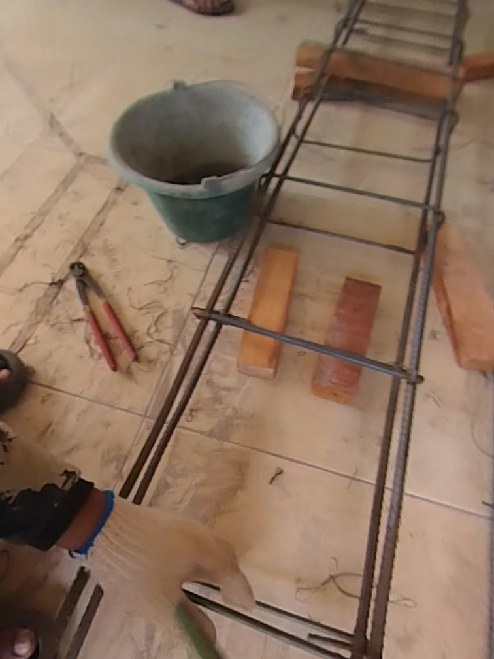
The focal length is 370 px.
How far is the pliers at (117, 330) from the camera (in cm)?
61.3
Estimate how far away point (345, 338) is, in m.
0.544
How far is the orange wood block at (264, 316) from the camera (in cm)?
60.0
